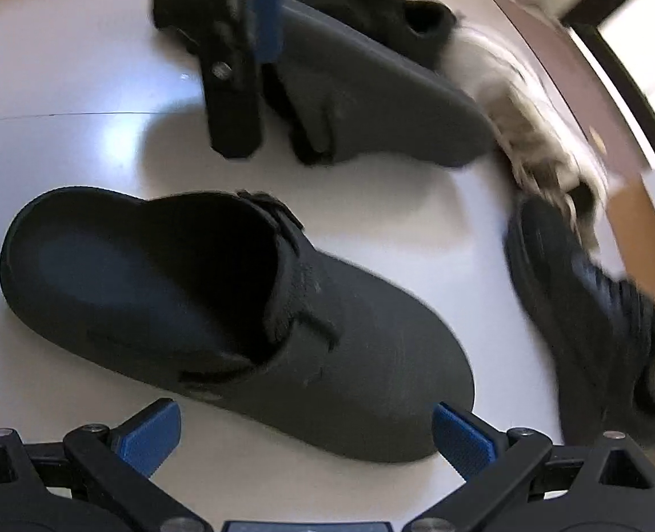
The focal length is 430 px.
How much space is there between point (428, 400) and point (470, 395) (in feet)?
0.130

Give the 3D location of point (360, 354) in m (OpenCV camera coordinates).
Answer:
(0.016, 0.043, 0.204)

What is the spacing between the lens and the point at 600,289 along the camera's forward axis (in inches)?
13.09

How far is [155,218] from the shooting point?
0.742ft

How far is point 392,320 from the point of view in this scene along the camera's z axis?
0.233 m

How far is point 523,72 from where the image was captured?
0.397 m

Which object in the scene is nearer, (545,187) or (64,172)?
(64,172)

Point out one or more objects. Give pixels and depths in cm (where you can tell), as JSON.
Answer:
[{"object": "upright clog", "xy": [246, 318]}, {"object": "tipped clog", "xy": [372, 95], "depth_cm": 28.6}]

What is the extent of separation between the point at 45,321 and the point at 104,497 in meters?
0.153

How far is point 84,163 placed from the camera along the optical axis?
0.840 feet

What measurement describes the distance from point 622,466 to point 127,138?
327 millimetres

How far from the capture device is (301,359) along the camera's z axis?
0.577ft

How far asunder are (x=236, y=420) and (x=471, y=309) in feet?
0.734

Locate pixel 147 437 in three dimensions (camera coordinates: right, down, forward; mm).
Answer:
(-47, 44, 97)

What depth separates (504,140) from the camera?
1.434ft

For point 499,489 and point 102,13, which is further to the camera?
point 102,13

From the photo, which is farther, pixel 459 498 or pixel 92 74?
pixel 92 74

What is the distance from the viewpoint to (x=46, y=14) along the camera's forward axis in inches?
11.41
